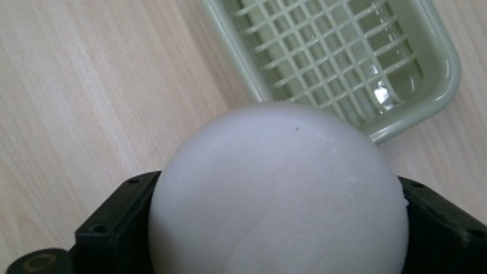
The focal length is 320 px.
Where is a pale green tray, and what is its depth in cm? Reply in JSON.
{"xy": [347, 53], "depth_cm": 15.7}
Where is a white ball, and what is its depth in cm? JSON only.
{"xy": [278, 215], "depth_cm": 6.9}
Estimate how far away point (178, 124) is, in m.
0.17
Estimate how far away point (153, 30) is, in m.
0.17
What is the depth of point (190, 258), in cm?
7.4
